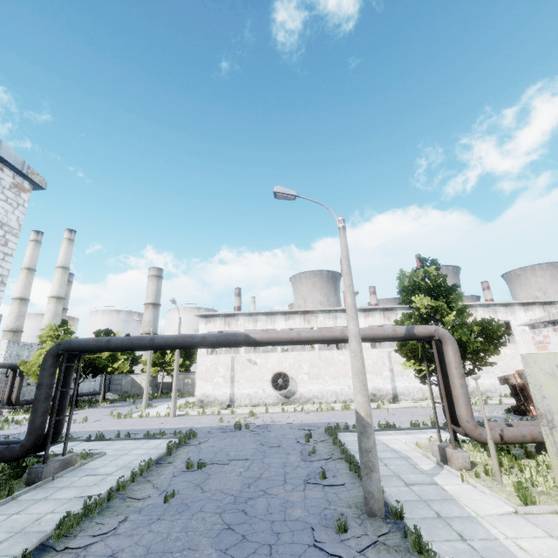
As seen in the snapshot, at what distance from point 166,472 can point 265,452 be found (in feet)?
14.6

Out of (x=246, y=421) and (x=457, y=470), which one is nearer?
(x=457, y=470)

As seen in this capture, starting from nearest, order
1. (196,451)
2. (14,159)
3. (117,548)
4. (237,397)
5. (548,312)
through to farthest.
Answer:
(117,548)
(14,159)
(196,451)
(237,397)
(548,312)

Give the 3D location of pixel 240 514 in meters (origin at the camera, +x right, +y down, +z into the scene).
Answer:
(-1.08, 6.54, 7.73)

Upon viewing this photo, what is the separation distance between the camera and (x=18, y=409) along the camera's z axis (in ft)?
99.6

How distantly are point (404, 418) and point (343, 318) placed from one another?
41.4 feet

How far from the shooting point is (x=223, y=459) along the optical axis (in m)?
12.5

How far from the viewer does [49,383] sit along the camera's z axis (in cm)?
1161

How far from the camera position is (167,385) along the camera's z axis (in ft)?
168

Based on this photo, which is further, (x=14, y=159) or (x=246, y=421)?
(x=246, y=421)

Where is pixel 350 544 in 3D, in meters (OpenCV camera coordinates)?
(1.60, 5.98, 6.28)

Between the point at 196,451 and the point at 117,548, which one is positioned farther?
the point at 196,451

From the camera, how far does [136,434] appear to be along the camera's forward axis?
1828cm

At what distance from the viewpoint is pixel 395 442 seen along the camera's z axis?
14.2 metres

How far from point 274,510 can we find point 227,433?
1063 centimetres

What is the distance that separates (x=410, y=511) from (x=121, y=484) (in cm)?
917

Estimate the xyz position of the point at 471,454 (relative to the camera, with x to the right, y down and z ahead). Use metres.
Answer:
(7.85, 7.18, 11.40)

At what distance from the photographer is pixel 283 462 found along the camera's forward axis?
11.9 meters

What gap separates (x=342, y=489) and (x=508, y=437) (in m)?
6.91

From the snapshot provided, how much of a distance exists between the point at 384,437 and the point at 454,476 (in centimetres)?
587

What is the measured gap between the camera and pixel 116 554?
20.5ft

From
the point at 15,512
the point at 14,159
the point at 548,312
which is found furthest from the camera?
the point at 548,312

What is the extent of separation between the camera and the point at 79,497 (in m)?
9.20
